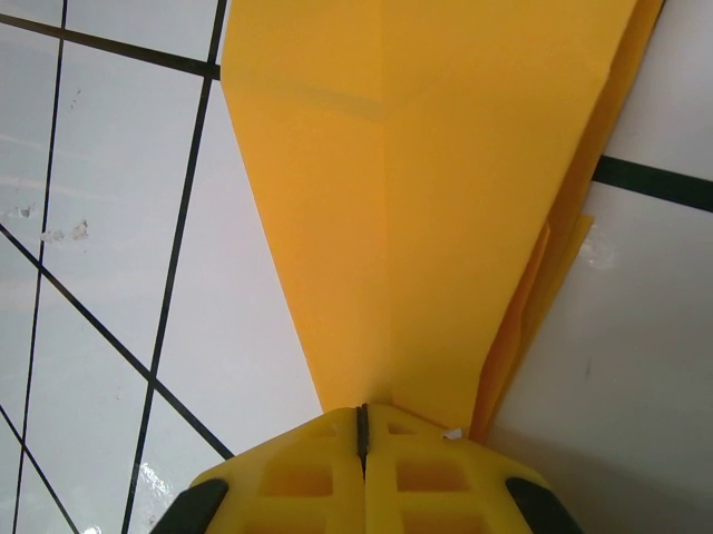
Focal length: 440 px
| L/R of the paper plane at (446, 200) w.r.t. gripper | right |
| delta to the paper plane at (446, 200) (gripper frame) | right: 0.5 inches, up: 1.9 inches, forward: 0.3 inches |
